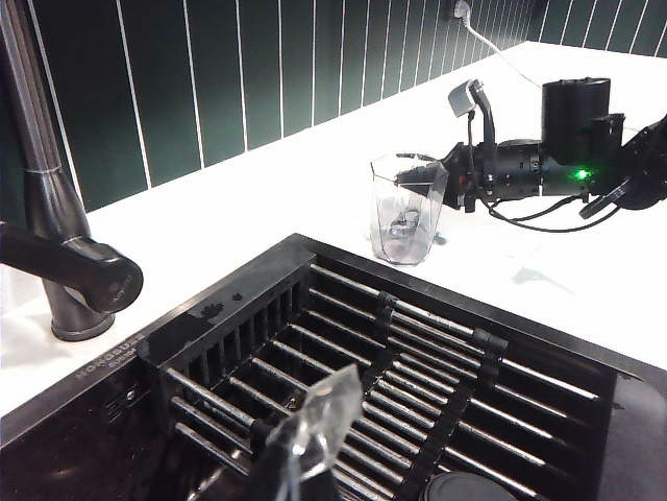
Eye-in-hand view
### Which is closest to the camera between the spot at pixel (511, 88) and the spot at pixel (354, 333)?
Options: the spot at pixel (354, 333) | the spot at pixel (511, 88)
the spot at pixel (354, 333)

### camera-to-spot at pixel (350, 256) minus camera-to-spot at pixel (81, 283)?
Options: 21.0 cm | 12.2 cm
21.0 cm

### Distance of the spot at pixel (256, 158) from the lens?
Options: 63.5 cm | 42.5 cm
63.5 cm

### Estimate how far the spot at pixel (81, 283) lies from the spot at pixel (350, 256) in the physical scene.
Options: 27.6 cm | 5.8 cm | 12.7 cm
27.6 cm

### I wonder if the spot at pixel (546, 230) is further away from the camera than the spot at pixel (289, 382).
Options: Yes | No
Yes

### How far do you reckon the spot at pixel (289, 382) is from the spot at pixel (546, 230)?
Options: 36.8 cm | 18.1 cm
36.8 cm

